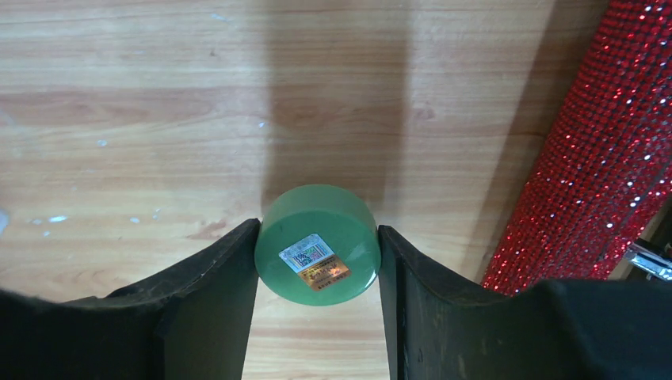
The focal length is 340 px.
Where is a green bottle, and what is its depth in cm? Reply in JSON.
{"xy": [318, 249], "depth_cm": 12.7}
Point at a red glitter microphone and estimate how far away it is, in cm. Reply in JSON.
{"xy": [596, 190], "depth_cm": 10.9}
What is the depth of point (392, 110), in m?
0.132
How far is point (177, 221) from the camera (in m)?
0.163
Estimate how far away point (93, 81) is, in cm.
12.9
